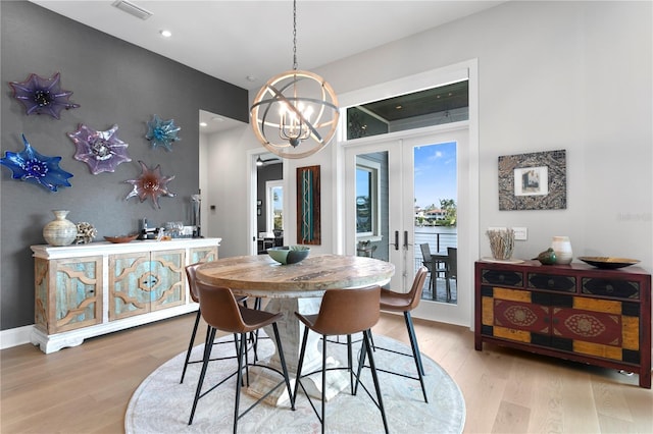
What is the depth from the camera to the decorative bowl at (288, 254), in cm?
230.7
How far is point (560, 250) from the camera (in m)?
2.686
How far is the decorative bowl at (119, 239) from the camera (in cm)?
358.4
